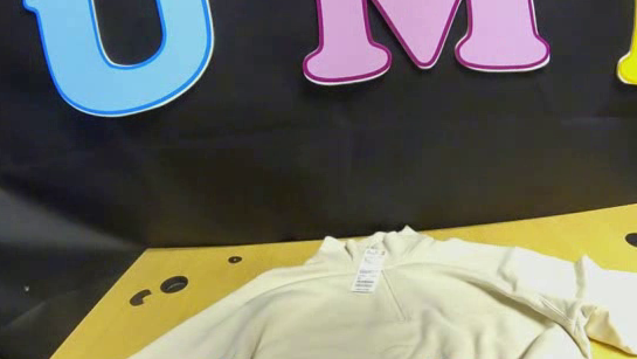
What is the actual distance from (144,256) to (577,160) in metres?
0.84

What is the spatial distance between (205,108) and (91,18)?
0.807 ft

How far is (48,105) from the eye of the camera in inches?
20.17

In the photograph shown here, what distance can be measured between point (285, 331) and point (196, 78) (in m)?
0.41

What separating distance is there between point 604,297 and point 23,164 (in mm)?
977

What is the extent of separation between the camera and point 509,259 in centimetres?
46.4

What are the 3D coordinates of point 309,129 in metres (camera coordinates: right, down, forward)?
(-0.014, -0.083, 0.534)

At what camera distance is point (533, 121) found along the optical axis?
479 mm

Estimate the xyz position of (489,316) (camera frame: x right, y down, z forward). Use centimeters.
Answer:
(21.6, 19.3, 40.7)

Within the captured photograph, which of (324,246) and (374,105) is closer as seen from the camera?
(374,105)

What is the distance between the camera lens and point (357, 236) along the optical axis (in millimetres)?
650

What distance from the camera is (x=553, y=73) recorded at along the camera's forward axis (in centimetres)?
43.8

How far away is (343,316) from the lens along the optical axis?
474mm

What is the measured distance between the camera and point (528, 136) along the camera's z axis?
49.3 centimetres

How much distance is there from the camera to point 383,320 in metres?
0.46

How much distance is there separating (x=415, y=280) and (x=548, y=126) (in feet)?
1.09

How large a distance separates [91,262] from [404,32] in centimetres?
77.5

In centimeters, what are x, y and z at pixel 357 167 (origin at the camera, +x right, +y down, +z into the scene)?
(5.9, -2.1, 56.9)

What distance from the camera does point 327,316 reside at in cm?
47.8

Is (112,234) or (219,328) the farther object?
(112,234)

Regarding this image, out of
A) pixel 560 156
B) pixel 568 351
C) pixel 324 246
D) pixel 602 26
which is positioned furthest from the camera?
pixel 324 246

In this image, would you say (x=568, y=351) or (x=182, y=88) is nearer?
(x=568, y=351)

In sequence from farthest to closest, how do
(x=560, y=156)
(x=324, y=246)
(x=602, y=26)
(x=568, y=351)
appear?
(x=324, y=246)
(x=560, y=156)
(x=602, y=26)
(x=568, y=351)
